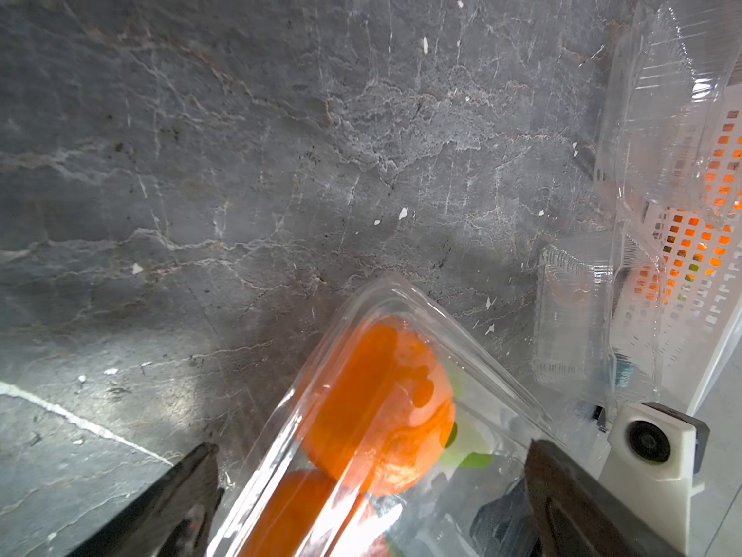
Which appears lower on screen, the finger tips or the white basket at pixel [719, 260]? The finger tips
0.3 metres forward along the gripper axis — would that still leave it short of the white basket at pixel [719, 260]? no
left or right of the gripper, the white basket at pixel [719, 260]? Right!
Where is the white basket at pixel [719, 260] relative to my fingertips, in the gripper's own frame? Right by 0.333 metres / down by 0.040 metres / forward by 0.227 metres
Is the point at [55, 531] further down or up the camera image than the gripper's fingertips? Down
